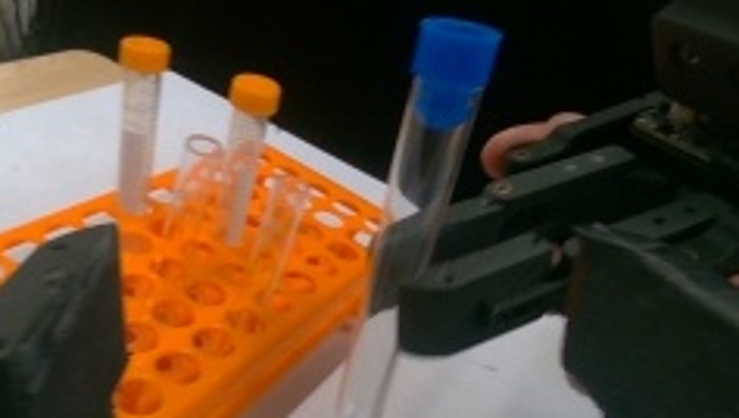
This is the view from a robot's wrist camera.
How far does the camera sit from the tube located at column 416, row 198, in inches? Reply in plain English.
I'd say 6.0 in.
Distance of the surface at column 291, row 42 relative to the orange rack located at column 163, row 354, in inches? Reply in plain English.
Around 42.3 in, point to point.
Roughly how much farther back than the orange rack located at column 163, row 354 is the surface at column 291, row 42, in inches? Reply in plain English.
Just about 39.8 in.
